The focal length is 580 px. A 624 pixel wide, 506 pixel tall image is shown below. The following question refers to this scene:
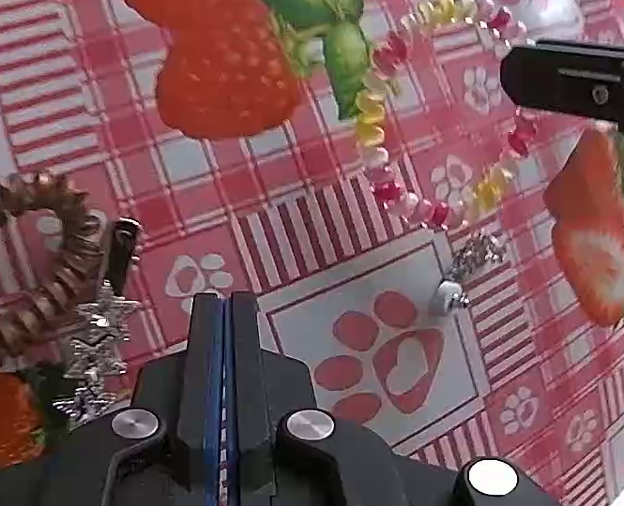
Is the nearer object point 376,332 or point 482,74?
point 376,332

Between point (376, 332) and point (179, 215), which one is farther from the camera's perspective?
point (376, 332)

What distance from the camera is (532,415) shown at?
217mm

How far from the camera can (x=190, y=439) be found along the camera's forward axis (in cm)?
7.6

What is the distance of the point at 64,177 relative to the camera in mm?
140

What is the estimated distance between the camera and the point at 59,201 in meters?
0.14

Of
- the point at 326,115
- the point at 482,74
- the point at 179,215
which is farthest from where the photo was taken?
the point at 482,74

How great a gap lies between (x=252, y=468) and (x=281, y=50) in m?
0.14

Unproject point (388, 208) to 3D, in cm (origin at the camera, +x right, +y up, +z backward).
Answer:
(2.6, 1.4, -19.3)

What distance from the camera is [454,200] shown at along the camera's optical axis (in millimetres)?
205

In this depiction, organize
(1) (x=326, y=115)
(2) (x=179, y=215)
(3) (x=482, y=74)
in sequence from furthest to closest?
1. (3) (x=482, y=74)
2. (1) (x=326, y=115)
3. (2) (x=179, y=215)

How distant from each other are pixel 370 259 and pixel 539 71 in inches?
3.15

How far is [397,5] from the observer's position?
20.1 cm

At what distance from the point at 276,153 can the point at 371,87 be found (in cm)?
4.1

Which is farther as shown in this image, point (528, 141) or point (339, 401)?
point (528, 141)

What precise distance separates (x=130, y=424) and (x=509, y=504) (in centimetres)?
5.2

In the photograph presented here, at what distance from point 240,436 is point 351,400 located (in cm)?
11.3

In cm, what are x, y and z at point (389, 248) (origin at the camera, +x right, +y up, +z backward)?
(2.6, 0.1, -19.3)

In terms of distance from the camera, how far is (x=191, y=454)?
0.07 m

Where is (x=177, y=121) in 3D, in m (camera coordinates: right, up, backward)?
(-0.040, 0.039, -0.167)

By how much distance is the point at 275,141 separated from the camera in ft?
0.59

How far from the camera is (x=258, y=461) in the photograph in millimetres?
76

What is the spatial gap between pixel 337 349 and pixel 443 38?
0.12 m
